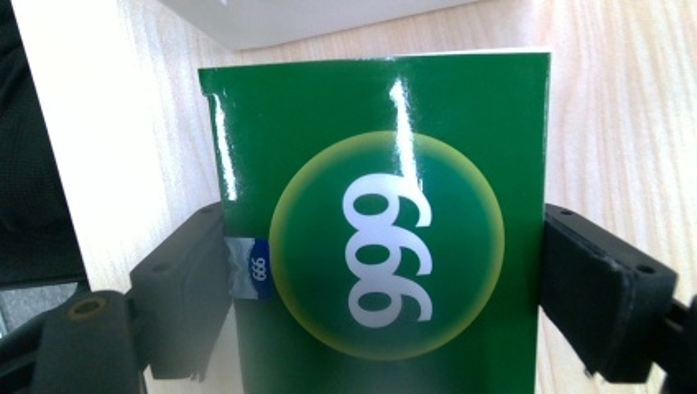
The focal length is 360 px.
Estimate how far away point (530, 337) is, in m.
0.086
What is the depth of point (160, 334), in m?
0.065
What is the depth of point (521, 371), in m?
0.087
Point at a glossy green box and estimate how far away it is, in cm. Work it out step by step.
Pixel: (380, 151)
Opposite edges: (226, 223), (541, 223)
Span in pixels = 541 - 226 = 315 px
True span: about 7.3 cm
Depth = focal length * true span / span in pixels = 360 * 7.3 / 315 = 8.3 cm
